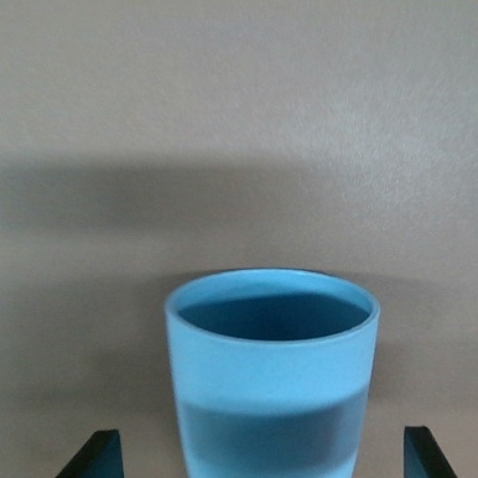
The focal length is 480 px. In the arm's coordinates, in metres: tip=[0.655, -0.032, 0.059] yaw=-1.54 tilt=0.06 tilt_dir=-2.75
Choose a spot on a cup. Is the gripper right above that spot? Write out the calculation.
Cup: at (271, 372)
Spot straight below the gripper: (263, 436)
Gap right in the image ~ 0.004 m
Gap up in the image ~ 0.027 m
Image right, in the arm's axes = (cos(yaw), sin(yaw)) = (cos(-1.54), sin(-1.54)) = (0.031, -1.000)
Image up, in the arm's axes = (-sin(yaw), cos(yaw)) = (1.000, 0.031)
Move = gap right * image right + gap up * image up = 0.004 * (0.031, -1.000) + 0.027 * (1.000, 0.031) = (0.027, -0.003) m
Goal = tip + move = (0.655, -0.032) + (0.027, -0.003) = (0.682, -0.035) m
Length of the move = sqrt(0.027**2 + (-0.003)**2) = 0.027 m
Lined up (within 0.02 m)? 0.027 >= 0.02, so no
